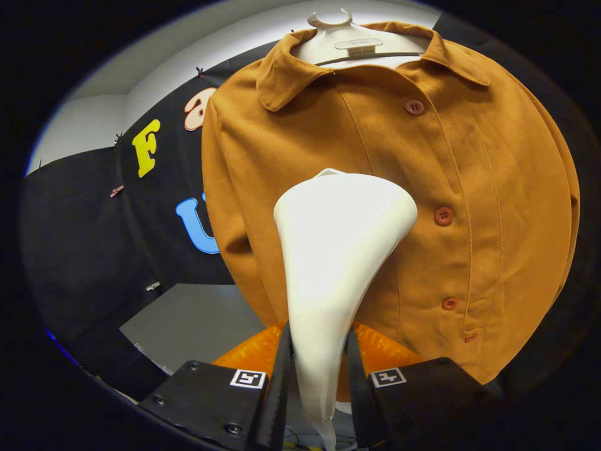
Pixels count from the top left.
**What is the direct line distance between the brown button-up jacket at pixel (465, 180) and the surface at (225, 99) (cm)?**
Approximately 26.8 centimeters.

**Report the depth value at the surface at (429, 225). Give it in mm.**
Approximately 146 millimeters.

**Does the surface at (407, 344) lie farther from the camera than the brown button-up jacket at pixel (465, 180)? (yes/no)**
Yes.

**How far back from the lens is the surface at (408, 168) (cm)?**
Approximately 13.9 centimeters.

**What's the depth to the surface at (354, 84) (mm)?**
Approximately 126 millimeters.

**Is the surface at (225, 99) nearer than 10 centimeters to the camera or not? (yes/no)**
No.

